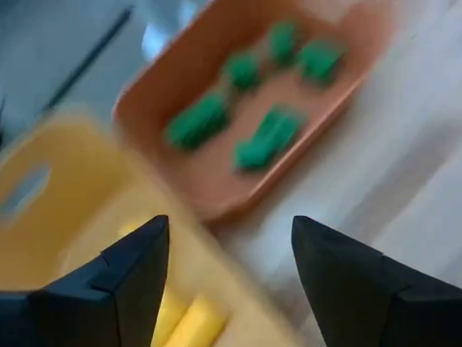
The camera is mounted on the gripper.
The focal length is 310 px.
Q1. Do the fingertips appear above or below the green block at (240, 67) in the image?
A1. below

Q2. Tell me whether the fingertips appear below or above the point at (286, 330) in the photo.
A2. above

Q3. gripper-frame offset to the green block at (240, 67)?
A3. 2.3 centimetres right; 5.1 centimetres up; 22.8 centimetres forward

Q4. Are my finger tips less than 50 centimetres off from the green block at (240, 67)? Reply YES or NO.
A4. YES

